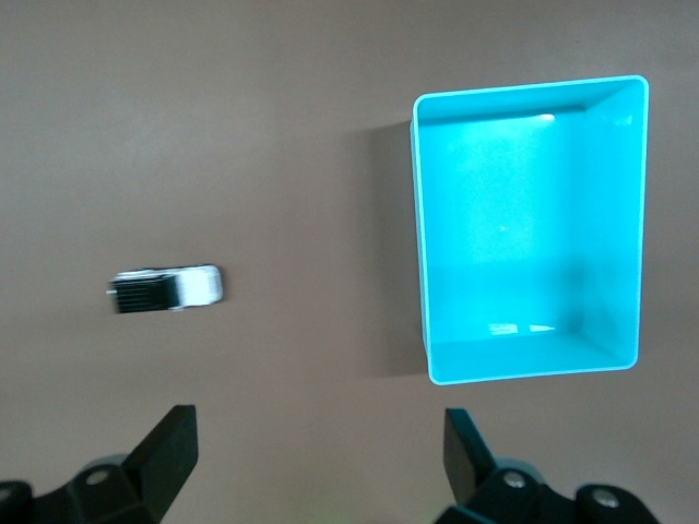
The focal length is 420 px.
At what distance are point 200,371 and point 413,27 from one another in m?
0.533

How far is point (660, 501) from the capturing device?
0.624 metres

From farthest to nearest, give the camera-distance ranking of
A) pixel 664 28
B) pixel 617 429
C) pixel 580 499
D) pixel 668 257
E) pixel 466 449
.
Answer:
pixel 617 429
pixel 668 257
pixel 664 28
pixel 466 449
pixel 580 499

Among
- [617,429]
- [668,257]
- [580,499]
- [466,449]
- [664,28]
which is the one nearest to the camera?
[580,499]

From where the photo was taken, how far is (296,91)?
52.5cm

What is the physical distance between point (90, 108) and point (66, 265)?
21.0cm

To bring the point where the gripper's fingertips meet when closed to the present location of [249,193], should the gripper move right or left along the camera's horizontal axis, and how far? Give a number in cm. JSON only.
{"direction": "left", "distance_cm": 12.2}

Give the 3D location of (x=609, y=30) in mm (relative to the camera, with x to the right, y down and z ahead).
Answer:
(314, -285, 509)

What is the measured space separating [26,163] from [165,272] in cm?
22.4

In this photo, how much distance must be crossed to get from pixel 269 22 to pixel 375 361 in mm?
458

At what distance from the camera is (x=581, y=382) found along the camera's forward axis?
592 millimetres

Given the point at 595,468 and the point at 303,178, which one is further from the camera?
the point at 595,468

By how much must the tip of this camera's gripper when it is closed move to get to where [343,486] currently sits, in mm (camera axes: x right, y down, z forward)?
(-2, 272, 462)

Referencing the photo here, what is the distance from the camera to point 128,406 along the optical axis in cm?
60.5

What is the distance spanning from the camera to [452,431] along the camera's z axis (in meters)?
0.133

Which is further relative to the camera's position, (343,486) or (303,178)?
(343,486)

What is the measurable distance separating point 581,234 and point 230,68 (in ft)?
1.632

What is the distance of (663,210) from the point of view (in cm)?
54.7

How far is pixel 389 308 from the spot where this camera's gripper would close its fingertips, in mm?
416

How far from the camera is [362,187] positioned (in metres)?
0.546

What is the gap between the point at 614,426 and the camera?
1.979 feet

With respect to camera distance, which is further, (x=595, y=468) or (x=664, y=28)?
(x=595, y=468)

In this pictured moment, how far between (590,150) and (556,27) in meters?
0.154

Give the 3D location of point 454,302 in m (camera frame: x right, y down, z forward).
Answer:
(0.139, 0.053, 0.572)

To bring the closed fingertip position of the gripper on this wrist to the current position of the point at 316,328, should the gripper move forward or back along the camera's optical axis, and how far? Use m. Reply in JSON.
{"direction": "forward", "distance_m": 0.418}

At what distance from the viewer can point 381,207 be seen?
551 millimetres

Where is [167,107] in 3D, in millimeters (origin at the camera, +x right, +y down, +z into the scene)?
(-233, -197, 529)
